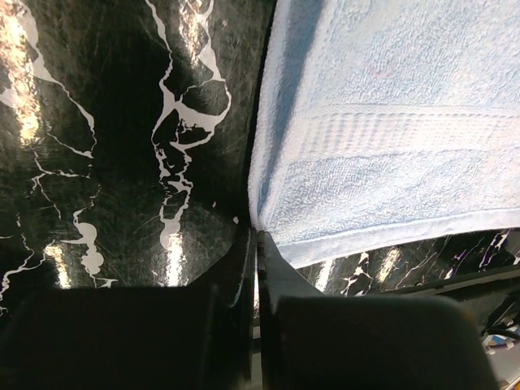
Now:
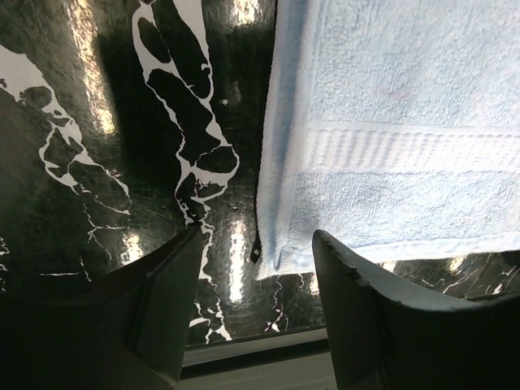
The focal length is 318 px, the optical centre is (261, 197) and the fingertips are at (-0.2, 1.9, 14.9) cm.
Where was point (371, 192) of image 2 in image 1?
[359, 176]
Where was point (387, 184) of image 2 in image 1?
[373, 167]
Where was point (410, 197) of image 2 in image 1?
[393, 179]
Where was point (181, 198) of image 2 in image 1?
[159, 142]
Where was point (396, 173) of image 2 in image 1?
[382, 155]
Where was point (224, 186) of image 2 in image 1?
[210, 132]
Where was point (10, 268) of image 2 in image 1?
out of view
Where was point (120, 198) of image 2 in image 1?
[82, 134]
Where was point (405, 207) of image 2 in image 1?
[385, 189]
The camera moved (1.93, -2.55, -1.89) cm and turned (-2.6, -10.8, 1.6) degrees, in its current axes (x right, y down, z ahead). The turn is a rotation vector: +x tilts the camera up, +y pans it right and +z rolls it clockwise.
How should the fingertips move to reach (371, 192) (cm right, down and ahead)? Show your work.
In image 1: (359, 176)
Lens distortion: small
Corrected for the turn = (359, 176) rotated by (2.6, 10.8, -1.6) degrees = (429, 155)
Shift in x = 429 − 371 = 58 px
Pixels from centre = 429 − 261 = 168 px
Depth = (focal length × move right − pixels from centre × move ahead) / shift = (318 × 1.93 − 168 × (-1.89)) / 58 = (613.74 − (-317.52)) / 58 = 931.26 / 58 = 16.1 cm
Right of the camera = (x − centre x) × depth / focal length = (371 − 261) × 16.1 / 318 = 5.6 cm
Down from the camera = (y − centre y) × depth / focal length = (192 − 197) × 16.1 / 318 = -0.3 cm
Offset = (right, down, depth) − fingertips = (5.6, -0.3, 16.1) − (-0.2, 1.9, 14.9) = (5.8, -2.2, 1.2) cm
Between the fingers? no
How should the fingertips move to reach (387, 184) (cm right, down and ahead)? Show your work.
In image 1: (373, 167)
Lens distortion: small
Corrected for the turn = (373, 167) rotated by (2.6, 10.8, -1.6) degrees = (446, 145)
Shift in x = 446 − 387 = 59 px
Pixels from centre = 446 − 261 = 185 px
Depth = (focal length × move right − pixels from centre × move ahead) / shift = (318 × 1.93 − 185 × (-1.89)) / 59 = (613.74 − (-349.65)) / 59 = 963.39 / 59 = 16.3 cm
Right of the camera = (x − centre x) × depth / focal length = (387 − 261) × 16.3 / 318 = 6.5 cm
Down from the camera = (y − centre y) × depth / focal length = (184 − 197) × 16.3 / 318 = -0.7 cm
Offset = (right, down, depth) − fingertips = (6.5, -0.7, 16.3) − (-0.2, 1.9, 14.9) = (6.7, -2.6, 1.4) cm
Between the fingers? no
